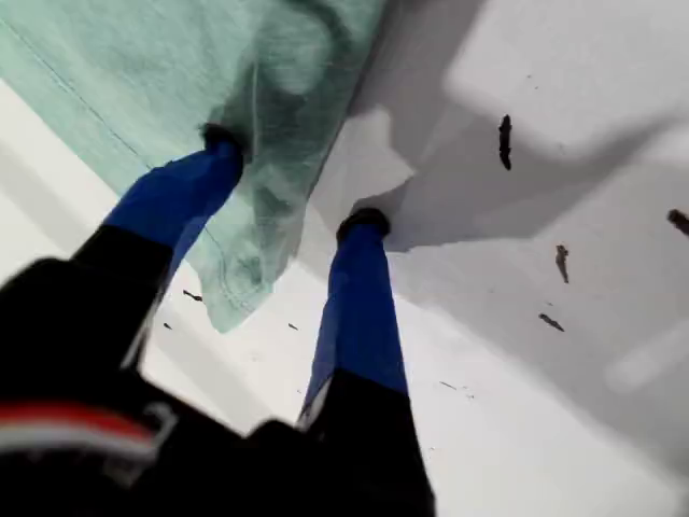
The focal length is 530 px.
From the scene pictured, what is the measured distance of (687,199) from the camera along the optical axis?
0.359 feet

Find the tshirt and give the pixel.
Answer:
(194,98)
